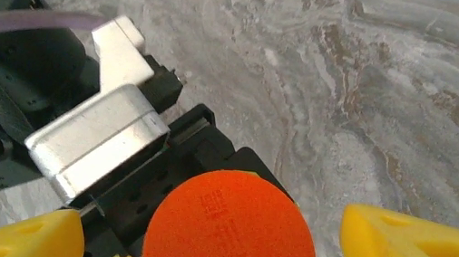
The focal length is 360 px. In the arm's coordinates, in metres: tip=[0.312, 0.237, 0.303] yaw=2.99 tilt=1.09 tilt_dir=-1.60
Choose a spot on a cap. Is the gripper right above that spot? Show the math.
Cap: pixel (229, 239)
Spot straight below the gripper: (218, 232)
Offset right in the image ≈ 0.003 m
Offset up in the image ≈ -0.002 m
Image right, in the arm's axes = (cos(yaw), sin(yaw)) = (cos(2.99), sin(2.99)) = (-0.989, 0.151)
Image up, in the arm's axes = (-sin(yaw), cos(yaw)) = (-0.151, -0.989)
Move = offset right × image right + offset up × image up = 0.003 × (-0.989, 0.151) + (-0.002) × (-0.151, -0.989) = (-0.003, 0.002) m
New position = tip + move = (0.312, 0.237) + (-0.003, 0.002) = (0.309, 0.239) m
Length of the move = √((-0.003)² + 0.002²) = 0.004 m
Lined up (within 0.02 m)? 0.004 < 0.02, so yes
